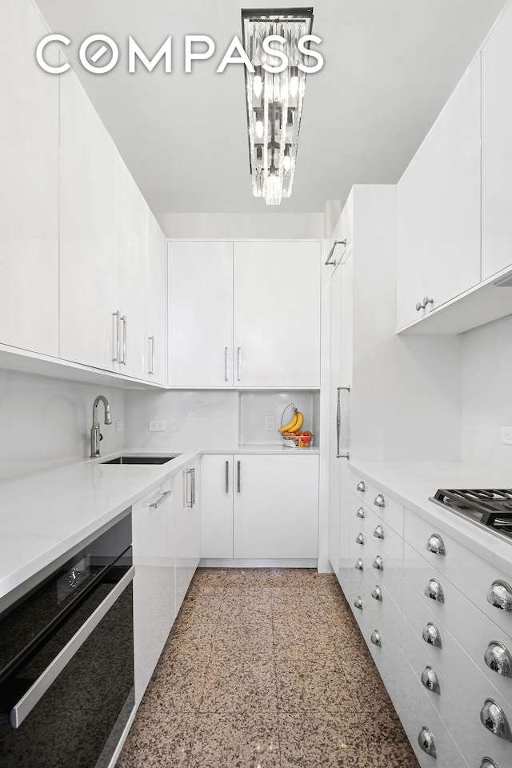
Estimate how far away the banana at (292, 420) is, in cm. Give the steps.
Opposite edges: (297, 408), (280, 433)
Actual size ≈ 22.6 cm
Size in the image = sqrt((297 - 280)^2 + (433 - 408)^2) = 30 px
Focal length ≈ 450 px
Distance from the camera = focal length * actual size / size in the image = 450 * 22.6 / 30 = 339.0 cm
